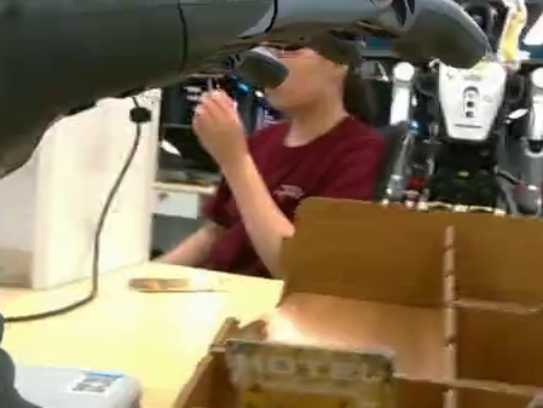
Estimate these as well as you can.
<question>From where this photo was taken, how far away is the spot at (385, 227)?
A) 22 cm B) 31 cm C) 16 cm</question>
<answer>B) 31 cm</answer>
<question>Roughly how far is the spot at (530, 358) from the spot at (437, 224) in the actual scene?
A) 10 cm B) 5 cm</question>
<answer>A) 10 cm</answer>
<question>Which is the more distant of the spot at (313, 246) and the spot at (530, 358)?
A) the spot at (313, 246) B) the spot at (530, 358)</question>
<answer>A) the spot at (313, 246)</answer>
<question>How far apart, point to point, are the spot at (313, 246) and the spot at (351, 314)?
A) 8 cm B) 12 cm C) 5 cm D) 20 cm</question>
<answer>C) 5 cm</answer>
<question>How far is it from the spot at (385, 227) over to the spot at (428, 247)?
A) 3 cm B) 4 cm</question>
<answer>A) 3 cm</answer>
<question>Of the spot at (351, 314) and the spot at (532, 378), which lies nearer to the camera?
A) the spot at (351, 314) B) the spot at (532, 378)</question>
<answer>B) the spot at (532, 378)</answer>
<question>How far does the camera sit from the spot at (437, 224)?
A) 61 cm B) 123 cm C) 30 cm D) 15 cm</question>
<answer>C) 30 cm</answer>
